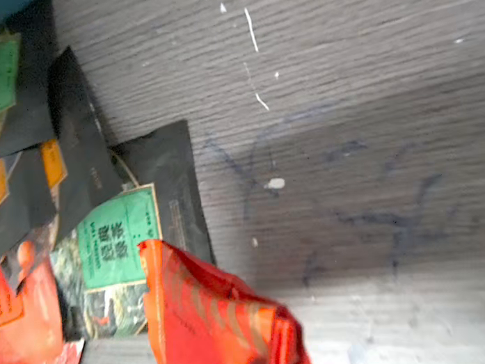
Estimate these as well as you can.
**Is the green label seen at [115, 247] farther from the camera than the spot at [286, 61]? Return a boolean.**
True

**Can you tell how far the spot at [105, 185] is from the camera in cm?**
About 20.7 centimetres from the camera.

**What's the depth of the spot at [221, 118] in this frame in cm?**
About 18.9 centimetres.

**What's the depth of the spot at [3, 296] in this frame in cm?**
Close to 24.4 centimetres.

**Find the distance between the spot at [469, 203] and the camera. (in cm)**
Depth: 14.2 centimetres.

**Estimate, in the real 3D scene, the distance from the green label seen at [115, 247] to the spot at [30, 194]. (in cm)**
Roughly 4.6 centimetres in a straight line.

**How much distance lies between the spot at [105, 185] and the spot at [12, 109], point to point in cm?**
I get 6.7 centimetres.

